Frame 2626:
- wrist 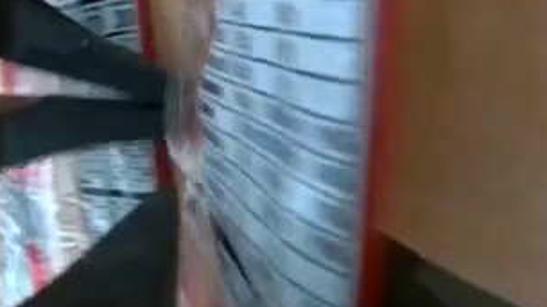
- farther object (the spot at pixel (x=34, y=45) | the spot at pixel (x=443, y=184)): spot at pixel (x=34, y=45)
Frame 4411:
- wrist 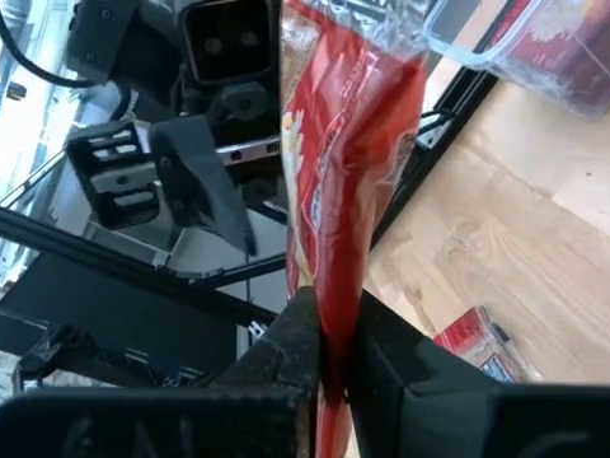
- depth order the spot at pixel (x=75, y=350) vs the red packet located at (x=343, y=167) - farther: spot at pixel (x=75, y=350)
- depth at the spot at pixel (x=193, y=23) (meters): 0.191
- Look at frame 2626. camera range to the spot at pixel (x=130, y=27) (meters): 0.167
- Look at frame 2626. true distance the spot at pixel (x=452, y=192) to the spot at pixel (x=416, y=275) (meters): 0.046
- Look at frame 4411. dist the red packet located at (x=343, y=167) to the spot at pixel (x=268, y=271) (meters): 0.591
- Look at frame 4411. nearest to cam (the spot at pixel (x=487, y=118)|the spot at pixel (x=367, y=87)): spot at pixel (x=367, y=87)
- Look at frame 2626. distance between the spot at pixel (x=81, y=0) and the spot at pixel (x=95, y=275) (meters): 0.131
